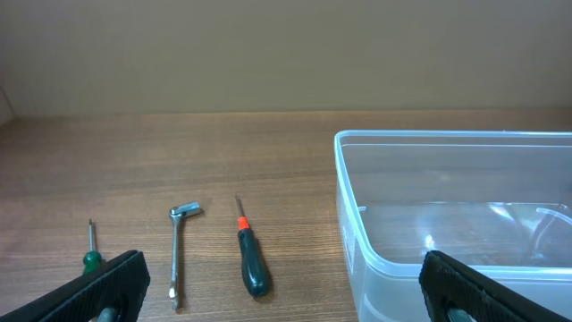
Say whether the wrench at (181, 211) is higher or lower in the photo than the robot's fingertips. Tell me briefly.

The wrench at (181, 211) is higher in the photo.

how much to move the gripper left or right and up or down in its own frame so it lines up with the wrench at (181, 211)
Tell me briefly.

Shift 126mm to the left and 134mm down.

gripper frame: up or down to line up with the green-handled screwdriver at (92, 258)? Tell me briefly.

Go down.

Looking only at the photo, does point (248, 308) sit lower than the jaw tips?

Yes.

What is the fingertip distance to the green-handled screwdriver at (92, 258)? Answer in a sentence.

The separation between the fingertips and the green-handled screwdriver at (92, 258) measures 276mm.

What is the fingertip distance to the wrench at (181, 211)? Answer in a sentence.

The separation between the fingertips and the wrench at (181, 211) measures 283mm.

